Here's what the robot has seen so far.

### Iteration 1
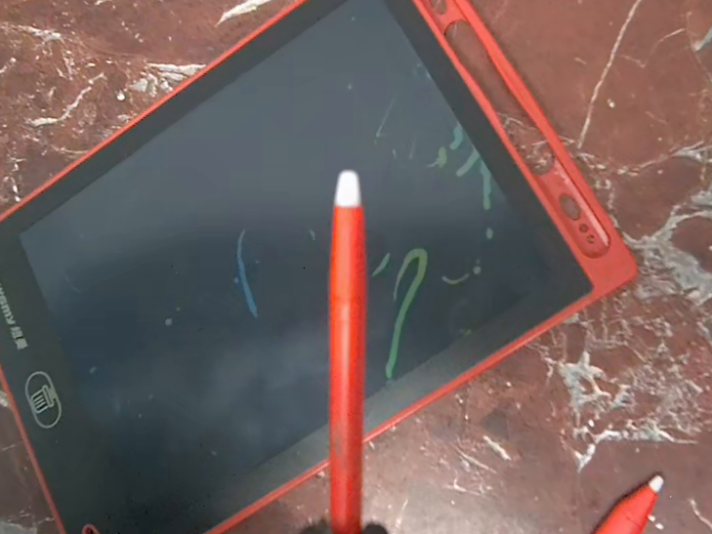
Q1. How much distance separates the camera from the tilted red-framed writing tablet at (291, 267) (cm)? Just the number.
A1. 24.2

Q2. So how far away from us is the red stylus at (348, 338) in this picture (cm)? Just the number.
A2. 8.6


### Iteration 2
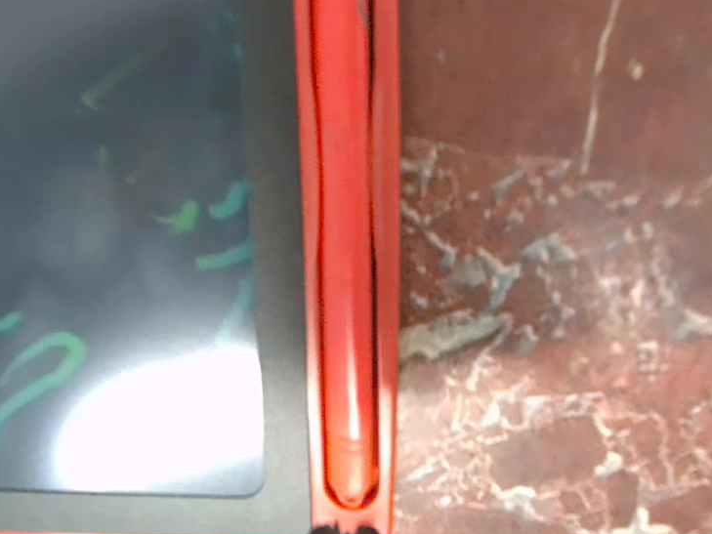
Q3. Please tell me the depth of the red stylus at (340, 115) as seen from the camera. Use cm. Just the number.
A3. 10.5

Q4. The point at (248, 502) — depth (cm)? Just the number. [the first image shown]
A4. 24.3

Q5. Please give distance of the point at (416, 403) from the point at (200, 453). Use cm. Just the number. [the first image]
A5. 8.1


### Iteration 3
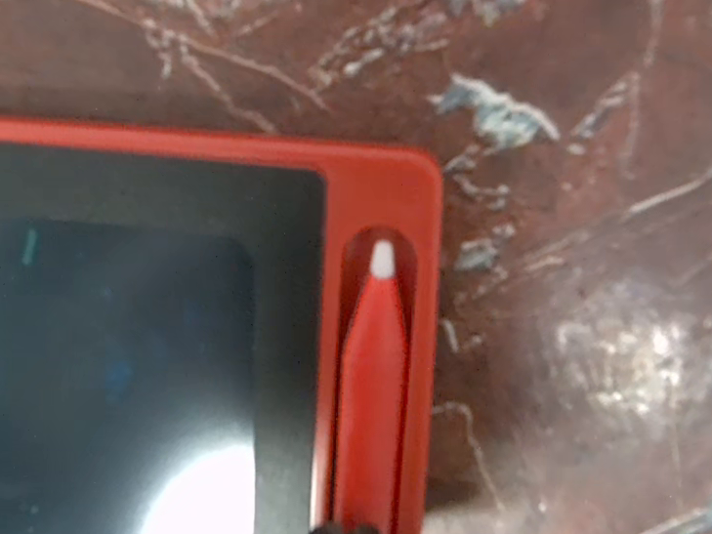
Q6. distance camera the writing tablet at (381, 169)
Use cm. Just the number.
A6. 8.5

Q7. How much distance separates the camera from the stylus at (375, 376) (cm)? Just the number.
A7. 9.2


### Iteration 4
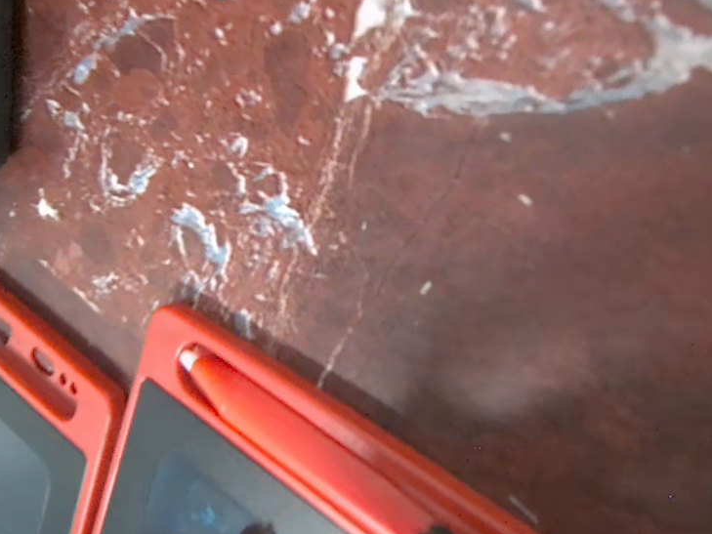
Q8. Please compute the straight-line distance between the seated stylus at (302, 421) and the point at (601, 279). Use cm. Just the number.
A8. 5.6

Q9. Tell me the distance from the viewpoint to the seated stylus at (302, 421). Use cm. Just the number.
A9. 12.0


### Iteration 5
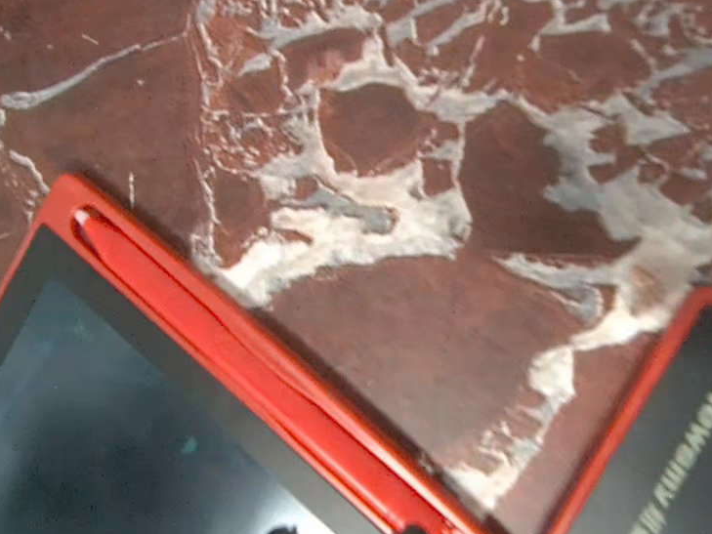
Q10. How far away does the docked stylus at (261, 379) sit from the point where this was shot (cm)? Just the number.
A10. 16.4

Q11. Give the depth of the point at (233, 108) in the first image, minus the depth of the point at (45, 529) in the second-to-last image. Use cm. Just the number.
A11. 9.1

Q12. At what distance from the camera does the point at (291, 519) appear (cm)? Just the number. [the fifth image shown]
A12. 16.7


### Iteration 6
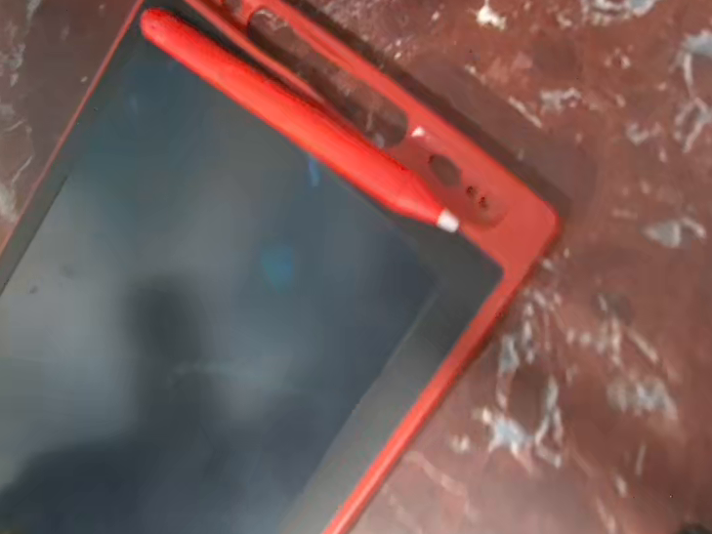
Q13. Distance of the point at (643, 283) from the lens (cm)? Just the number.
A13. 12.9

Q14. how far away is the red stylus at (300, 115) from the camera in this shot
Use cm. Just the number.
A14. 16.1

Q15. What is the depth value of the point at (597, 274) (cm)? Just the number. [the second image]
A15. 11.8

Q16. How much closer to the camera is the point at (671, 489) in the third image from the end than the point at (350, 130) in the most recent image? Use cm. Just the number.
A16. 6.2

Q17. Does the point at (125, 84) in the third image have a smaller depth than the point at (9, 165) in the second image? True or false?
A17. true

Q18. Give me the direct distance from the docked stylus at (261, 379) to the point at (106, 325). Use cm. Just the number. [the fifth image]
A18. 4.5

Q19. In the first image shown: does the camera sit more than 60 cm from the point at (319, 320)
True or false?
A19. false

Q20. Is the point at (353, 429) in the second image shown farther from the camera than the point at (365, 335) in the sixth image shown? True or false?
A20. false

